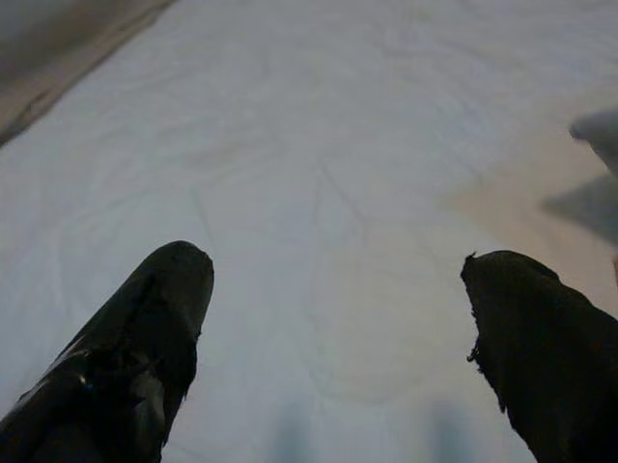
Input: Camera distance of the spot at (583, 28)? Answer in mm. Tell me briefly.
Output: That's 458 millimetres.
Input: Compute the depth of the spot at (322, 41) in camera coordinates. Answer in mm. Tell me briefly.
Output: Looks like 517 millimetres.
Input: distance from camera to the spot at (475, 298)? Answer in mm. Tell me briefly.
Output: I'd say 99 millimetres.
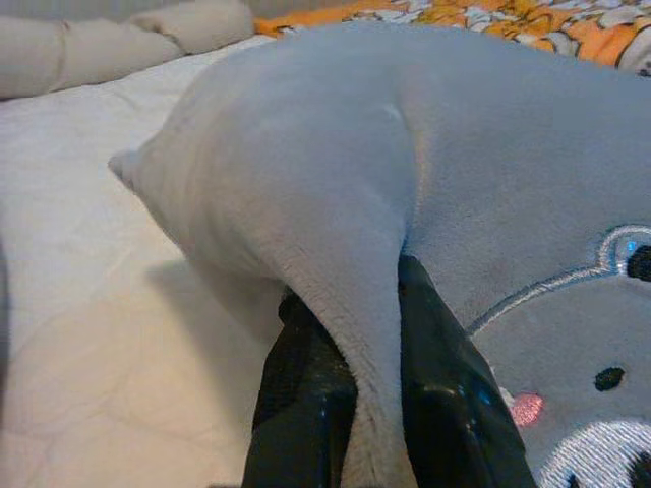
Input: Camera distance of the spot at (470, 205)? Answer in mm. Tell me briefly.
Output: That's 106 millimetres.
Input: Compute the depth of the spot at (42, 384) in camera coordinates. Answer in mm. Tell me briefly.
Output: Looks like 313 millimetres.
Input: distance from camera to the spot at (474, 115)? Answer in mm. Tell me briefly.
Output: I'd say 115 millimetres.
